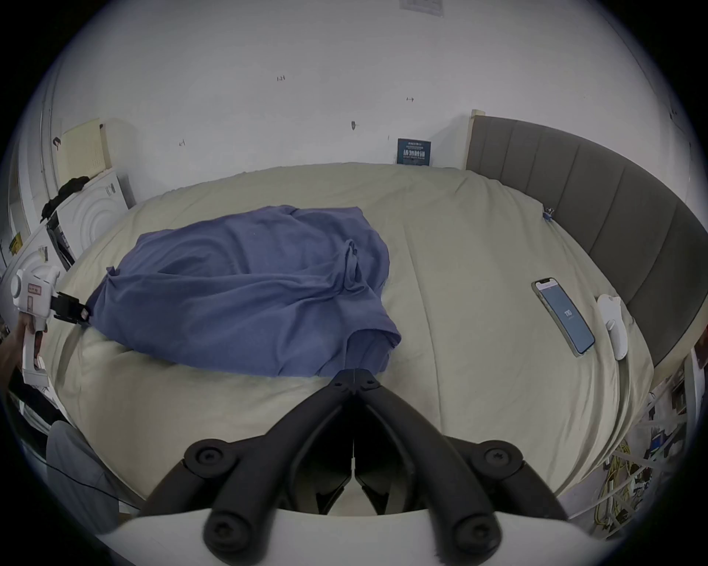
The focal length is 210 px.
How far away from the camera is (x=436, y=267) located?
285 mm

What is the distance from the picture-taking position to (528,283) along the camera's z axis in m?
0.261

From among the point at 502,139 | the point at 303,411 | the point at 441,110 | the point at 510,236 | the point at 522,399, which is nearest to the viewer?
the point at 303,411

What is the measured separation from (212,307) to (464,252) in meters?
0.362

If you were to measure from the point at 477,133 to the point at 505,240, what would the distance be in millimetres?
745

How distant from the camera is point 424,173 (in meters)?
0.671

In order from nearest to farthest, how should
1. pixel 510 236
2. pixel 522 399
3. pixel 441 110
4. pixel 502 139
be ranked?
pixel 522 399
pixel 510 236
pixel 502 139
pixel 441 110

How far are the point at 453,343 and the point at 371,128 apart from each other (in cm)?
102.7

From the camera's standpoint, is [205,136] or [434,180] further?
[205,136]

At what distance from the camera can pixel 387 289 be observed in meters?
0.256

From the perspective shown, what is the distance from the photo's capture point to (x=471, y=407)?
5.90 inches

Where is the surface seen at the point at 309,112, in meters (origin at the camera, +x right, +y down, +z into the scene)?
(-0.211, -0.807, 0.759)

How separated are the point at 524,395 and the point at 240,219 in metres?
0.515

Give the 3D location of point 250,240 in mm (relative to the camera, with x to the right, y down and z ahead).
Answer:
(-172, -72, 314)

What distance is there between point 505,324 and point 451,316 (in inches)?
3.02

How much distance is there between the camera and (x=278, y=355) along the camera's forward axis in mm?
175

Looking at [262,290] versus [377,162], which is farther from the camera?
[377,162]

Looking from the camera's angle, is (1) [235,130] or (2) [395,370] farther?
(1) [235,130]

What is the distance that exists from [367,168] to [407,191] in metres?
0.329

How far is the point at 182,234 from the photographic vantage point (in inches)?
13.95

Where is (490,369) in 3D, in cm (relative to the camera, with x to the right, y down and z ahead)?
(14.1, 8.9, 17.5)

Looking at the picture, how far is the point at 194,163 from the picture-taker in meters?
0.829

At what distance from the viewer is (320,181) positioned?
1.935ft
